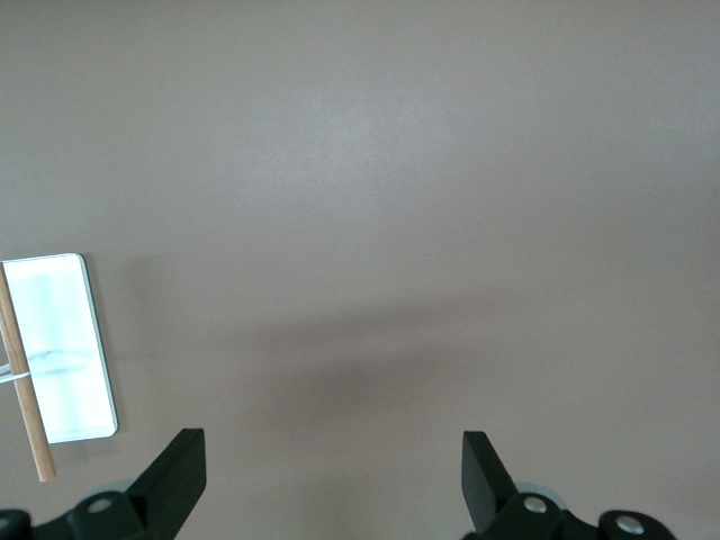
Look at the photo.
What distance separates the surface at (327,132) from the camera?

It's 20.4 inches away.

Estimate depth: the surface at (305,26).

It's about 19.7 inches away.

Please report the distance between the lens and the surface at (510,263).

I'd estimate 21.5 inches.

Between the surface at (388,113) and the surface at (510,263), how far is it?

Estimated: 9.4 inches.

